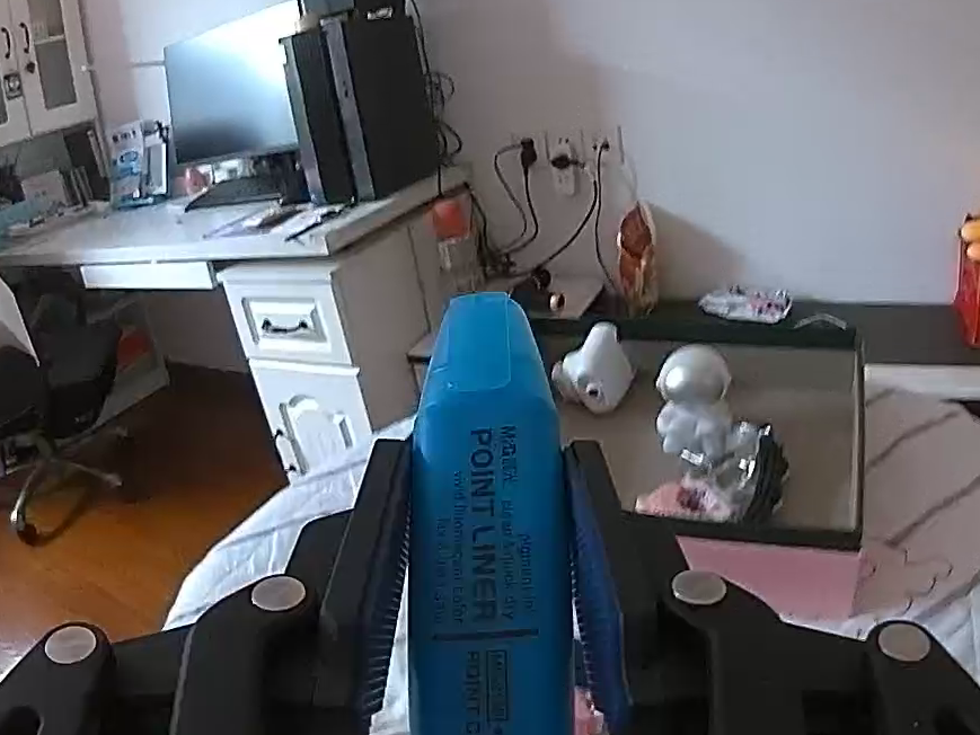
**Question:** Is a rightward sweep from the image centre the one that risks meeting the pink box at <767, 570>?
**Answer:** yes

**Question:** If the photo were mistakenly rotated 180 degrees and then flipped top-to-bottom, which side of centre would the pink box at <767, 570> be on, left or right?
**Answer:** left

